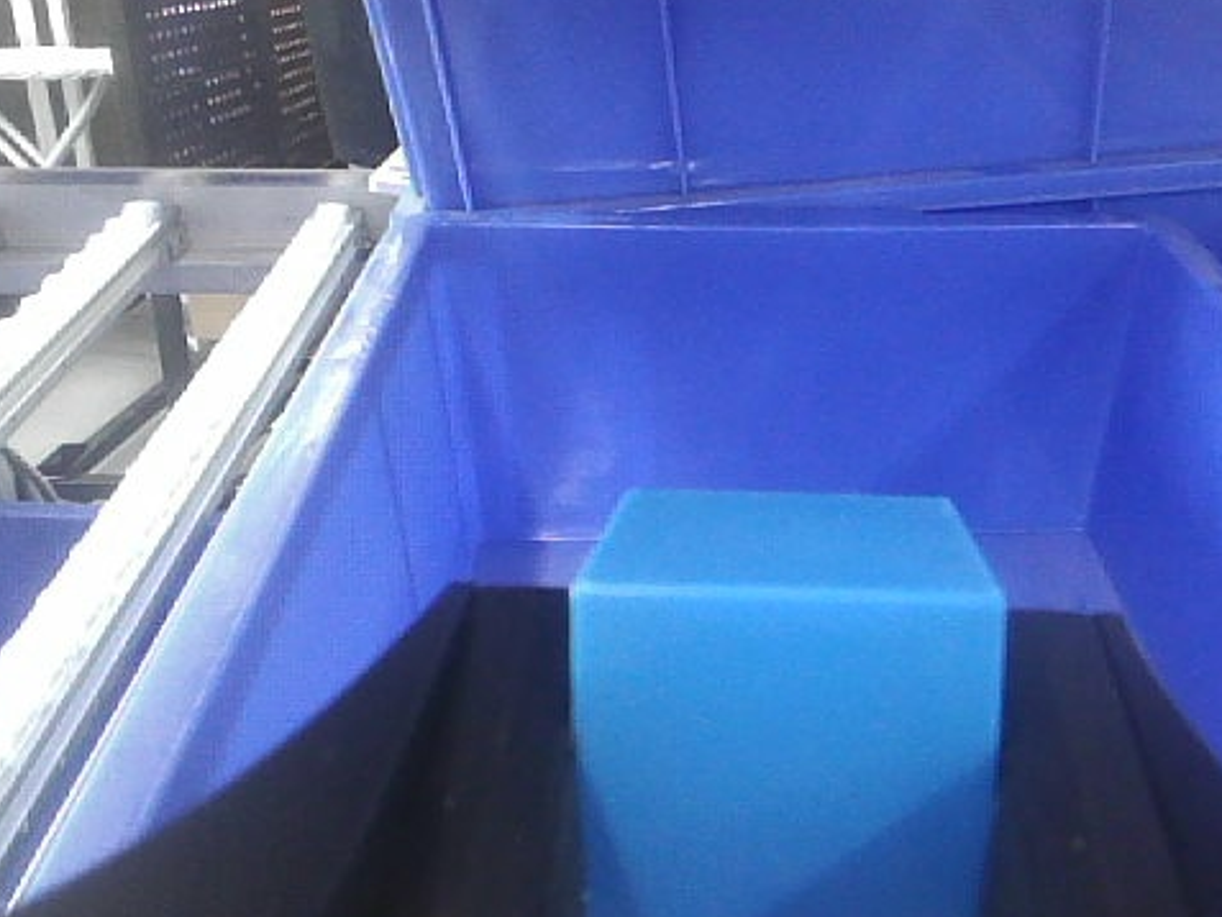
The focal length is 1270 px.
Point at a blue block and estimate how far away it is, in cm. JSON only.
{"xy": [787, 654], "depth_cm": 10.0}
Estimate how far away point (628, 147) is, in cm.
56.7
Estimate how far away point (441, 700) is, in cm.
9.3
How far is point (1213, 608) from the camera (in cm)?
49.5
